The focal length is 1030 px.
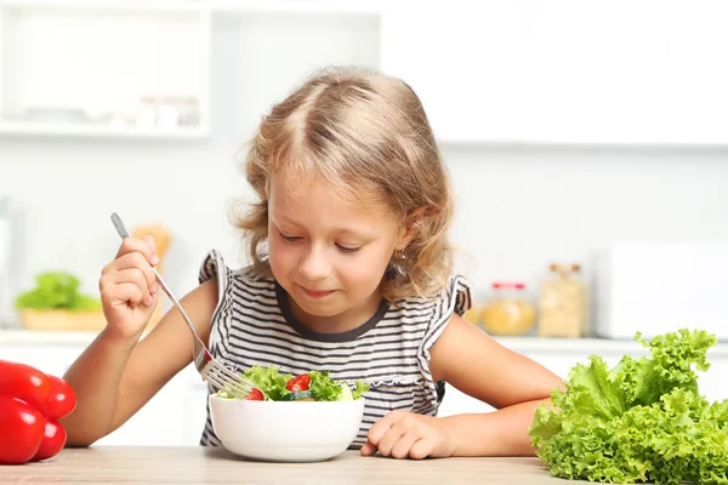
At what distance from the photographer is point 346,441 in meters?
1.12

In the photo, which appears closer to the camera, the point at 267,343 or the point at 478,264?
the point at 267,343

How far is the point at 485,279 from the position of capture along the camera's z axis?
3732mm

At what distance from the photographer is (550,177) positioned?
3.75 metres

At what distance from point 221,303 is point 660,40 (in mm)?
2318

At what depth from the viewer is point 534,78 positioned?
342 cm

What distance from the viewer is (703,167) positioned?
375 cm

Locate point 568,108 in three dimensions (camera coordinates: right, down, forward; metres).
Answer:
(0.68, -0.44, 3.42)

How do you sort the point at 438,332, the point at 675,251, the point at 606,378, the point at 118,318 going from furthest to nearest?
the point at 675,251
the point at 438,332
the point at 118,318
the point at 606,378

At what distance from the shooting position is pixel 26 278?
372 centimetres

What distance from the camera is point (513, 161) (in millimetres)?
3738

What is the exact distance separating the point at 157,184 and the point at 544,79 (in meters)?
1.41

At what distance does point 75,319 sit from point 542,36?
1773 millimetres

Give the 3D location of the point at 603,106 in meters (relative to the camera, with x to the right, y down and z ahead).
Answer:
(0.79, -0.45, 3.42)

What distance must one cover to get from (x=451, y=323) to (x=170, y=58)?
241cm

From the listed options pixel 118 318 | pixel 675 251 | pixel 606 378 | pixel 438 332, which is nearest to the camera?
pixel 606 378

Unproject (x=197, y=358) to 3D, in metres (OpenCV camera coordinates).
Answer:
(-0.20, 0.14, 1.26)

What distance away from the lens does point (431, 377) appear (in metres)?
1.53

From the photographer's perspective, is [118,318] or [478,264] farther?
[478,264]

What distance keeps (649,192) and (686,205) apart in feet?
0.47

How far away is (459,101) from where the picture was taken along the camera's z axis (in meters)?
3.42

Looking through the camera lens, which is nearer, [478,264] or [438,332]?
[438,332]

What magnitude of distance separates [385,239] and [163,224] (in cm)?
250
